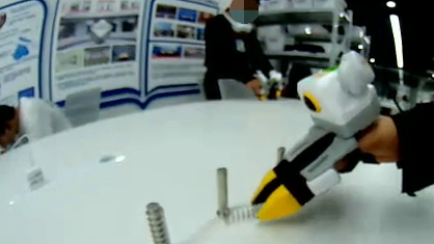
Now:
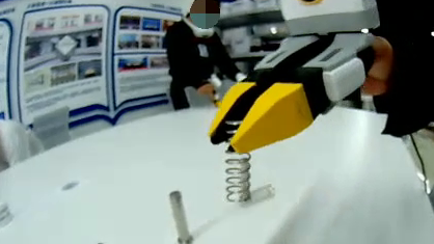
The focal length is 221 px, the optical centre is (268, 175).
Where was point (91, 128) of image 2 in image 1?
[122, 110]
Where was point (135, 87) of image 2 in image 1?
[168, 75]
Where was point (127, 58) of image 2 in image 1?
[161, 46]
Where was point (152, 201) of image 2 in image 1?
[191, 179]
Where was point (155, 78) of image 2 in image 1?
[188, 67]
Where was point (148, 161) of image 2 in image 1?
[185, 144]
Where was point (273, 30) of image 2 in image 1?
[307, 31]
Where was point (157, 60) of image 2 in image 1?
[191, 50]
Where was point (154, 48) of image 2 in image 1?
[188, 38]
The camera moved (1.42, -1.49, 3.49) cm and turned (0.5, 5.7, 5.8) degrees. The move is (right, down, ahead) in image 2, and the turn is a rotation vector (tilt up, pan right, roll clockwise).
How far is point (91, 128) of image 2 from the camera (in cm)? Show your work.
In image 1: (122, 110)
Lens distortion: too large to triangulate
Depth: about 156.3 cm
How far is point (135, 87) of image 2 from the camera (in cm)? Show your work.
In image 1: (168, 75)
Lens distortion: too large to triangulate
Depth: about 189.0 cm
